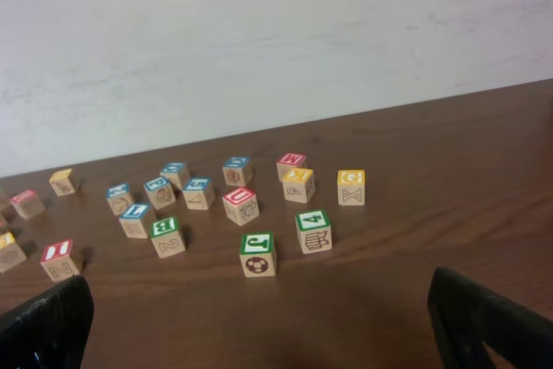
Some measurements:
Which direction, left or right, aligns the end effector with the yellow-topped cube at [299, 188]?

right

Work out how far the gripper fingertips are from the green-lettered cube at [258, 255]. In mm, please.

215 mm

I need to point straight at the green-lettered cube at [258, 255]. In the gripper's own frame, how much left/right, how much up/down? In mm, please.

3 mm right, 117 mm down

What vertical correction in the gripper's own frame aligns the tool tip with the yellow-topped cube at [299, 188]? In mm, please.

100 mm down

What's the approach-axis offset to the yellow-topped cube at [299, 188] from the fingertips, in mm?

289 mm

